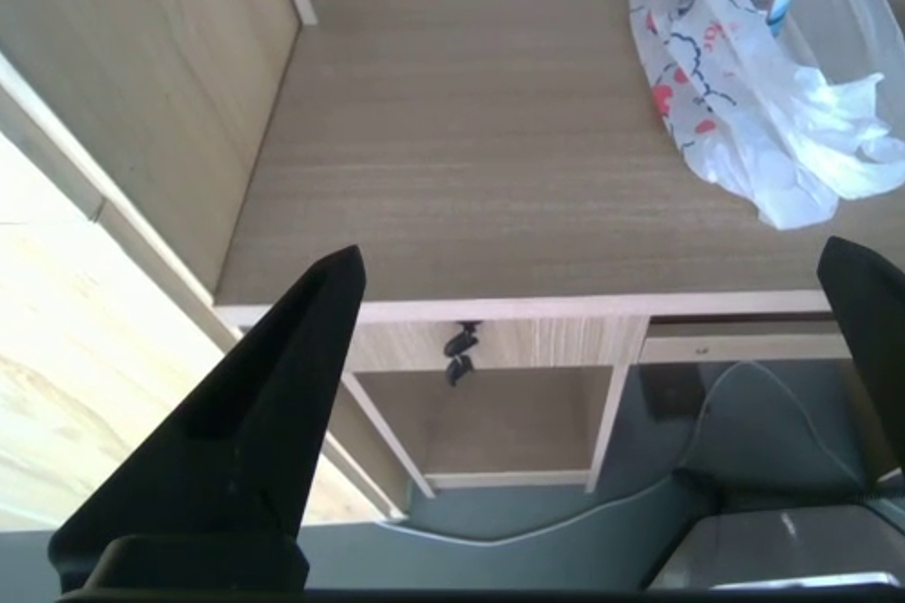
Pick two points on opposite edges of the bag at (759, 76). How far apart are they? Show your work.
Physical span ≈ 21.9 cm
Endpoints: (661, 112), (898, 27)
Span in the image = sqrt((898 - 661)^2 + (112 - 27)^2) = 252 px
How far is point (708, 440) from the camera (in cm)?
106.2
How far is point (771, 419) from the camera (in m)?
1.08
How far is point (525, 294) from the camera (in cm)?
41.3
